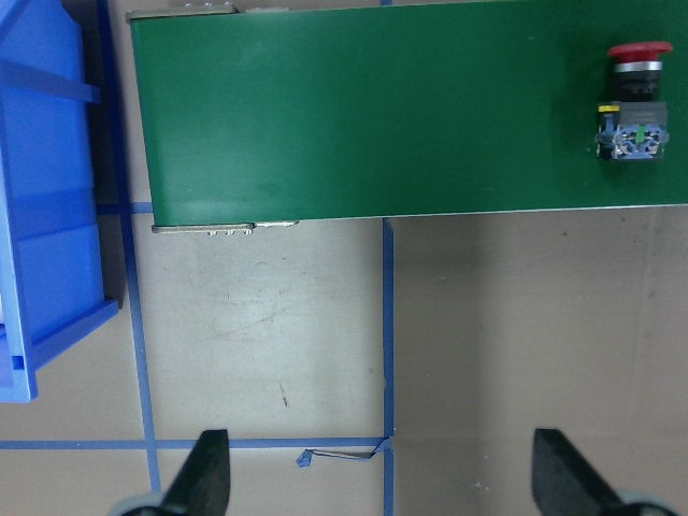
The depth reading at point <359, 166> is 37.7 cm.
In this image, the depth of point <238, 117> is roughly 37.2 cm.
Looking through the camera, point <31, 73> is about 34.0 cm away.
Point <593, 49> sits 36.1 cm from the camera.
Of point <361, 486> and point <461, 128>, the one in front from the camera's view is point <461, 128>.
